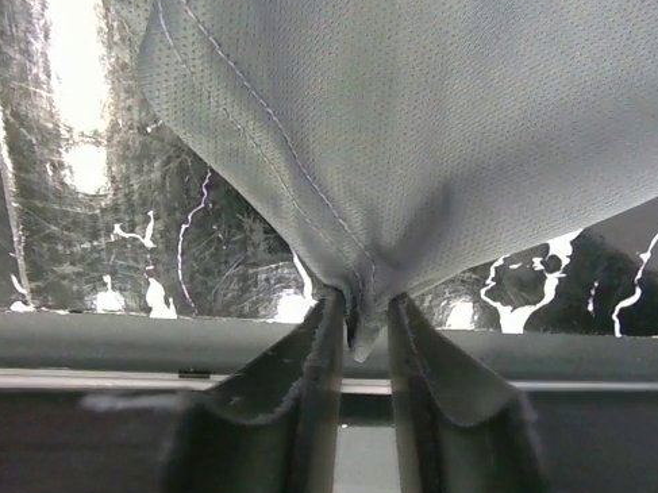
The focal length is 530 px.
Guess how far the grey t-shirt seen at column 473, row 81 is from the lens. Roughly is fine. ~12 cm
What distance is the metal rail seen at column 635, row 342 from the camera at? Roughly is fine. ~19 cm
Please give distance of the metal rail seen at column 635, row 342 from the grey t-shirt seen at column 473, row 81. Roughly is fine. ~13 cm
i need the depth for point column 204, row 8
Roughly is fine. ~10 cm
So how far away from us is point column 434, row 362 in this picture? Roughly is fine. ~9 cm
Work out how far point column 541, row 95 is from the camera's viewpoint. Roughly is fine. ~12 cm
